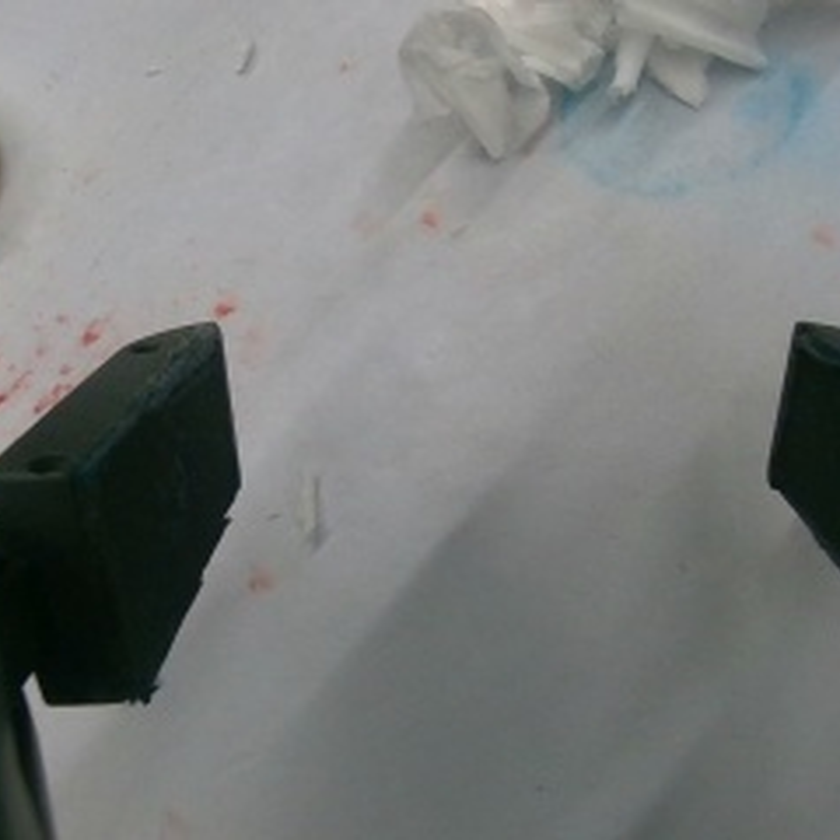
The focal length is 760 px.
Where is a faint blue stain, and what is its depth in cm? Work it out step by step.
Position in the image: (652, 148)
Edges: (558, 141), (799, 127)
Size in pixels = √((799 − 558)² + (141 − 127)²) = 241 px
Actual size ≈ 4.4 cm
Depth = focal length × actual size / size in pixels = 760 × 4.4 / 241 = 13.9 cm
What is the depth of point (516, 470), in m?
0.12
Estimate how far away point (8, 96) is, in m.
0.21
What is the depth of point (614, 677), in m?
0.11
